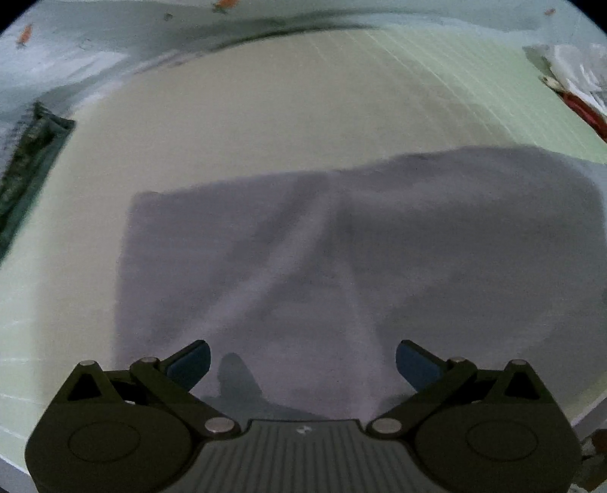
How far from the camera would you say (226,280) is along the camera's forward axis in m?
0.188

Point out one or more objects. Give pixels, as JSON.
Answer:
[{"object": "dark green cloth", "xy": [26, 171]}]

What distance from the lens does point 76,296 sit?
209 mm

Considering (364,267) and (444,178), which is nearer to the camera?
(364,267)

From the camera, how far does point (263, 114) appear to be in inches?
10.97

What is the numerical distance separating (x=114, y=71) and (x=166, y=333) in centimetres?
59.3

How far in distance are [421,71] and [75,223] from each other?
19.74 inches

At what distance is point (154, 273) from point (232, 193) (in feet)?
0.304

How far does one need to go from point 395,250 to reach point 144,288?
191 millimetres

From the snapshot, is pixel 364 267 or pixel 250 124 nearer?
pixel 364 267

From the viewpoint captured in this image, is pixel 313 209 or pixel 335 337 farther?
pixel 313 209

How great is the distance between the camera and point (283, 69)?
12.79 inches

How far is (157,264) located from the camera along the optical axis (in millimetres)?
206

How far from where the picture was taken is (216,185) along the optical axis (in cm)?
23.7

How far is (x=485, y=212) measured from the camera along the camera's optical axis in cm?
20.1

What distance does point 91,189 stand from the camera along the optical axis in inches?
10.55

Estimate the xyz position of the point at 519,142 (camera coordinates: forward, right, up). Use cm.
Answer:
(24.0, 25.7, 15.9)

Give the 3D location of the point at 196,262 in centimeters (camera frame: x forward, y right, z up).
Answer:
(19.8, -8.1, 0.9)
